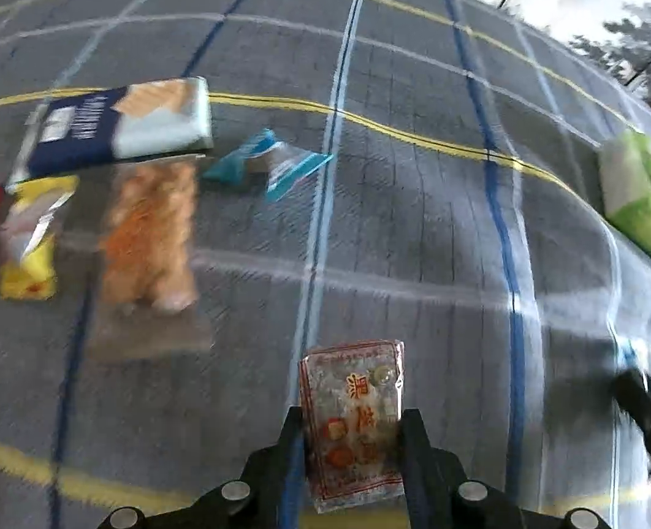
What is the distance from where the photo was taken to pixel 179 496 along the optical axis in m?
0.123

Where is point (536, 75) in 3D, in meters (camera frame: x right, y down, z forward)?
(0.221, -0.220, 0.332)

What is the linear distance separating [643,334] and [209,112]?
0.340 metres

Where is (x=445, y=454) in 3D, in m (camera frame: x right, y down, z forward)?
(0.031, 0.049, 0.085)

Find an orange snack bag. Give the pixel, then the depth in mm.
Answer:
(149, 239), 150 mm

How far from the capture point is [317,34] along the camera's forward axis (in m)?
0.268

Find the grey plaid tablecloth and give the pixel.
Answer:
(480,276)

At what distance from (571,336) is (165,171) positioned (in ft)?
0.790

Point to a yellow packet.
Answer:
[29,239]

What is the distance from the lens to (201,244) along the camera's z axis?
0.567 feet

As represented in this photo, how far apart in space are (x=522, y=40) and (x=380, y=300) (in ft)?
1.402

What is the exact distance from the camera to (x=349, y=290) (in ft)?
0.581

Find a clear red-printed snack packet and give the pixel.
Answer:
(353, 423)

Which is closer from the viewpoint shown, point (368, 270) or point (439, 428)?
point (439, 428)

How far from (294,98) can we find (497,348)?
0.625ft

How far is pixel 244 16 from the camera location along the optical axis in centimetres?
26.7

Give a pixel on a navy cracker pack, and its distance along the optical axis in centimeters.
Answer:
(112, 122), 17.8 centimeters

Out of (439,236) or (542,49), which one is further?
(542,49)

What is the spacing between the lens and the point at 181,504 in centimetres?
12.2

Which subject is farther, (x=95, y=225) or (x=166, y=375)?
(x=95, y=225)

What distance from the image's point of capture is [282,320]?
0.542 feet

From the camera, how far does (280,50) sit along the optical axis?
24.9 centimetres
